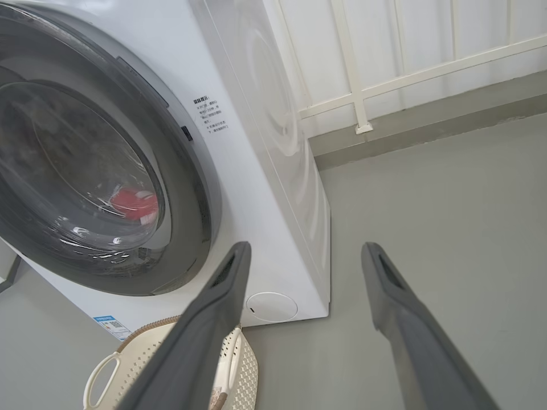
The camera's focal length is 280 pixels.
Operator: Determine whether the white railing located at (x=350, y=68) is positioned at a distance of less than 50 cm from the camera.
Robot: No
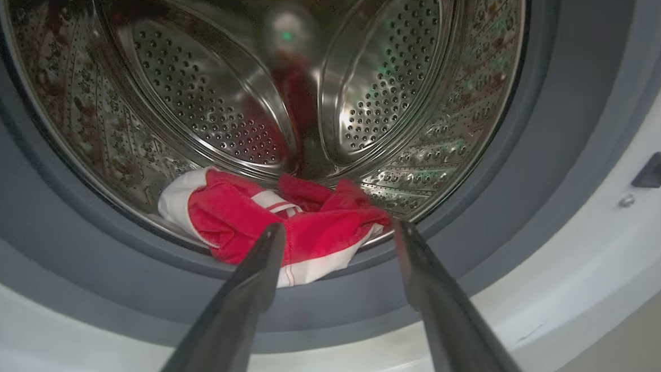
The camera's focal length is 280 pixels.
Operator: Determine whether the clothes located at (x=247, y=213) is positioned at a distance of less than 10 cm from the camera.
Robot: No
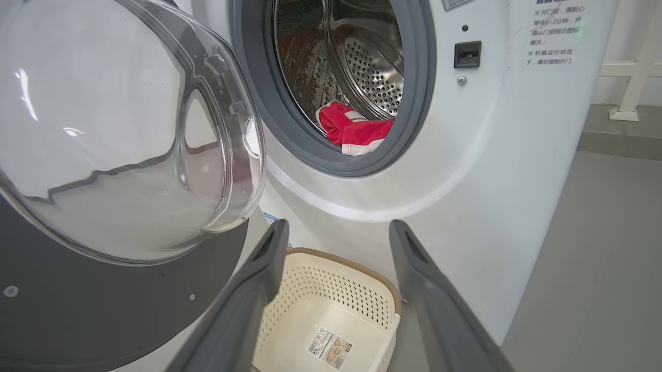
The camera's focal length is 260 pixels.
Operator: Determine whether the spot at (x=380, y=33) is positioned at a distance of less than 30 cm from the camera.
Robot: No
